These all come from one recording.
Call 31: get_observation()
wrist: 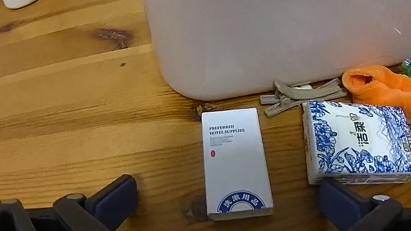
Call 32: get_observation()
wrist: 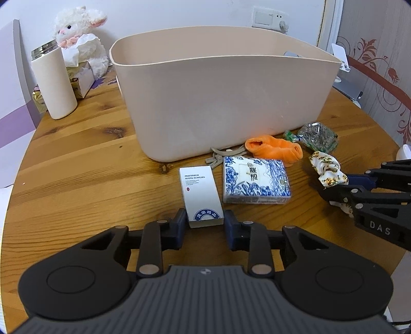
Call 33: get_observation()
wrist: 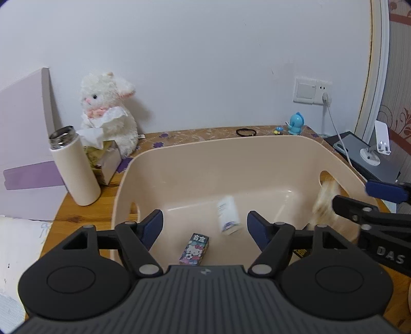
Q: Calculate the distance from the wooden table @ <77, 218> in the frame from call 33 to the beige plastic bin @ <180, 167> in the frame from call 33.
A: 235mm
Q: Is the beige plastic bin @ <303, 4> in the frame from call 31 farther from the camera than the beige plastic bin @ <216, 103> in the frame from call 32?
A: no
